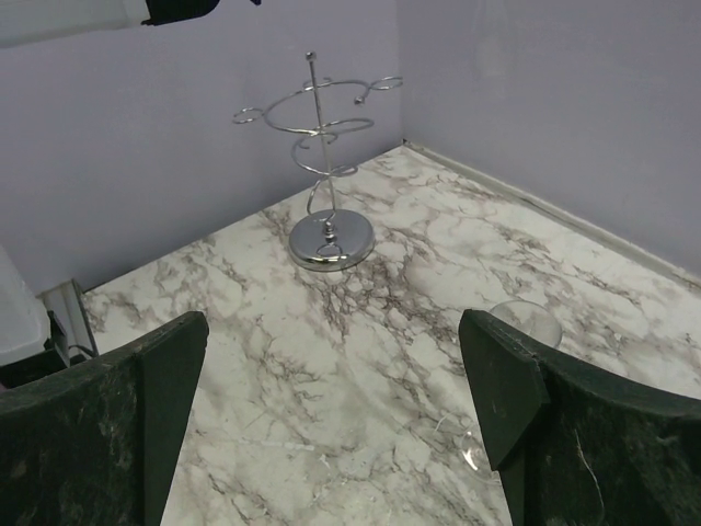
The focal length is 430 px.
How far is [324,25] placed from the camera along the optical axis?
2.529ft

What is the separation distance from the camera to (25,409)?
0.070 meters

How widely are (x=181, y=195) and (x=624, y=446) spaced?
0.804 meters

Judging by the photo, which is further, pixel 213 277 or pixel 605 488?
pixel 213 277

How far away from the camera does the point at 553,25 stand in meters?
0.612

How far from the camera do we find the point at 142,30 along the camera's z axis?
2.012 ft

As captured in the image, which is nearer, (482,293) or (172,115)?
(482,293)

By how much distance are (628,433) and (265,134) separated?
2.699 ft

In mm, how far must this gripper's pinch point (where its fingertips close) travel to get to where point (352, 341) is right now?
440

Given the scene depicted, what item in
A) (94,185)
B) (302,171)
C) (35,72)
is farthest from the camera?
(302,171)

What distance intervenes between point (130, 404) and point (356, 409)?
43.6 centimetres

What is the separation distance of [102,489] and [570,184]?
2.533 feet

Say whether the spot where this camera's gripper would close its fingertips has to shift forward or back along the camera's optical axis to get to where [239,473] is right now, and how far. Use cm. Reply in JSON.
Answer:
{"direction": "forward", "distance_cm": 31.5}

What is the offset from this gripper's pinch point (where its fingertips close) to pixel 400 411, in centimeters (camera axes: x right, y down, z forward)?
(6.2, 15.1, 34.9)

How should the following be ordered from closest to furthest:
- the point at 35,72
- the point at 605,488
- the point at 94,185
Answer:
1. the point at 605,488
2. the point at 35,72
3. the point at 94,185

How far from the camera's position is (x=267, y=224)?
2.625ft

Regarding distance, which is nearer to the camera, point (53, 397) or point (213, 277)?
point (53, 397)

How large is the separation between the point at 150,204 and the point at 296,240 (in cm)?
26.6

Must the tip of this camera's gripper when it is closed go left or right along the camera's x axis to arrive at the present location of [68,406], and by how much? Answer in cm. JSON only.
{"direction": "left", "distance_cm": 4.4}

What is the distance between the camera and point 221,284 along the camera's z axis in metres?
0.690

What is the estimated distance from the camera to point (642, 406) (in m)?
0.066

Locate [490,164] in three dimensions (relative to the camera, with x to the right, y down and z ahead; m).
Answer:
(0.269, -0.195, 0.840)

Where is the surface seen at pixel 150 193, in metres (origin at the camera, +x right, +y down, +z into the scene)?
(-0.347, -0.123, 0.737)

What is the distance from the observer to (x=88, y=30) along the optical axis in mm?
318

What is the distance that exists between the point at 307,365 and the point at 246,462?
13.7cm

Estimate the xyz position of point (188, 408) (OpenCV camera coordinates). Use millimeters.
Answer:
(-50, 44, 131)

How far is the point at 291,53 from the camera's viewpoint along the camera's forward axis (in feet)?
2.499
